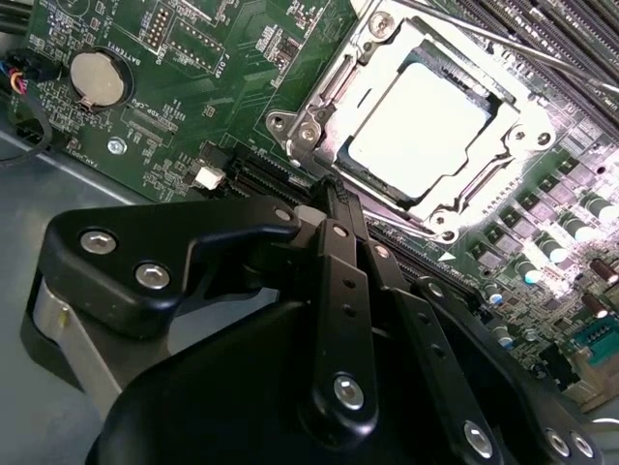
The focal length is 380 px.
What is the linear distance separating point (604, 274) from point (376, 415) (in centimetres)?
17.4

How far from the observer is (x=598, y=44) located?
0.453 ft

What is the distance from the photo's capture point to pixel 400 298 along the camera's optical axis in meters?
0.100

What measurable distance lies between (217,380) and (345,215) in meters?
0.085

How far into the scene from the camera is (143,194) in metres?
0.176

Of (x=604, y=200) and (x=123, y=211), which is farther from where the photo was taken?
(x=604, y=200)

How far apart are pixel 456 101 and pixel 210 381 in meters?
0.131

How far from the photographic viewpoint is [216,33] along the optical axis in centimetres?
14.2

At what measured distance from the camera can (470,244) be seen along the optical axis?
18.5cm

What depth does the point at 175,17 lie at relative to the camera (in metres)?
0.140

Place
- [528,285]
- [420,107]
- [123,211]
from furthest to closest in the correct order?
[528,285] > [420,107] > [123,211]

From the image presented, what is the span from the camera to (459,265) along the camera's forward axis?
0.628ft

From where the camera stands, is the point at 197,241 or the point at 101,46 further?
the point at 101,46

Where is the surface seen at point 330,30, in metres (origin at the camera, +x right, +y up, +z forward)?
(0.008, 0.073, 0.140)

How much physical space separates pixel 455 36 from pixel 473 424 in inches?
5.04

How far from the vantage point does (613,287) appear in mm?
194

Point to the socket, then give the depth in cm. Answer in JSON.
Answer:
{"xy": [319, 107], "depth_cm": 14.9}

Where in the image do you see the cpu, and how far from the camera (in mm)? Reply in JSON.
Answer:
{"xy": [426, 126], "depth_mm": 149}

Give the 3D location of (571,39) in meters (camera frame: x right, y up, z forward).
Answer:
(0.095, 0.069, 0.137)
